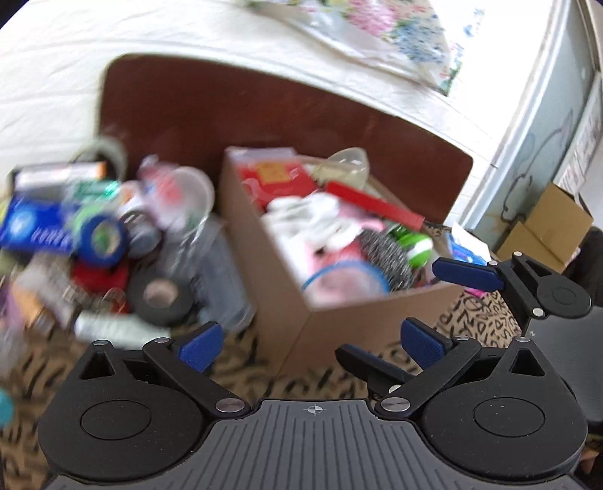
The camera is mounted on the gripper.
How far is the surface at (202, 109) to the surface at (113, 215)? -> roughly 0.195m
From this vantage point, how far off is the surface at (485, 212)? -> roughly 0.975m
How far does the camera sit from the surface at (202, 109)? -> roughly 0.338m
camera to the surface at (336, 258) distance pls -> roughly 0.286m
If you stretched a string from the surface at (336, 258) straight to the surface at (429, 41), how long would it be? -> roughly 0.427m
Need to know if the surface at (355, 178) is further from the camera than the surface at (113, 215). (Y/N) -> Y
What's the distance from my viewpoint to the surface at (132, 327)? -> roughly 0.237m
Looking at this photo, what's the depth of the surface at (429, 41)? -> roughly 0.356m
